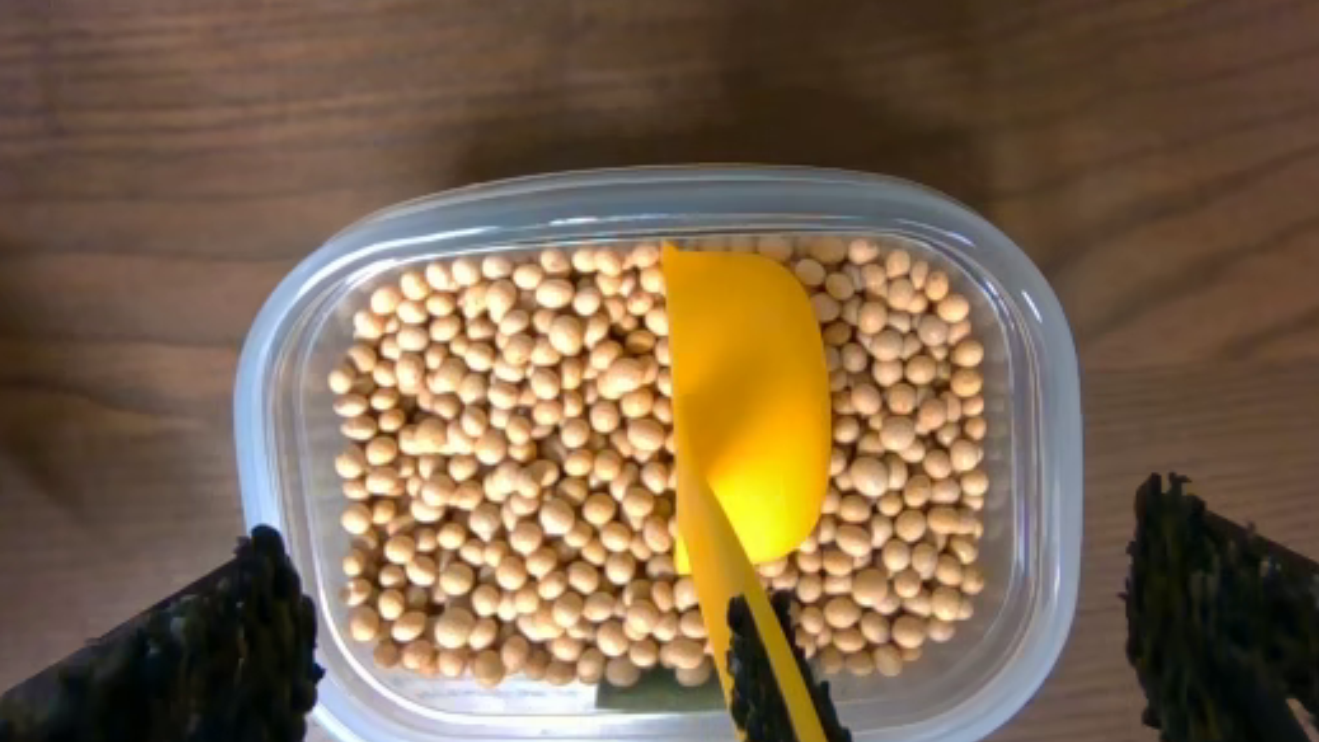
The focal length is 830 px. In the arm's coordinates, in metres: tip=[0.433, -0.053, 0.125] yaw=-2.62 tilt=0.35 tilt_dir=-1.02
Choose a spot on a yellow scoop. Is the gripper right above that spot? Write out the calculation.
Yellow scoop: pixel (745, 341)
Going straight down, the gripper lands at: (693, 488)
Error right in the image ~ 0.009 m
Error up in the image ~ 0.022 m
Image right, in the arm's axes = (cos(yaw), sin(yaw)) = (cos(-2.62), sin(-2.62)) = (-0.867, -0.498)
Image up, in the arm's axes = (-sin(yaw), cos(yaw)) = (0.498, -0.867)
Move = error right * image right + error up * image up = 0.009 * (-0.867, -0.498) + 0.022 * (0.498, -0.867) = (0.003, -0.024) m
New position = tip + move = (0.433, -0.053) + (0.003, -0.024) = (0.436, -0.077) m
Distance to move = sqrt(0.003**2 + (-0.024)**2) = 0.024 m
Lined up (within 0.02 m)? 0.024 >= 0.02, so no
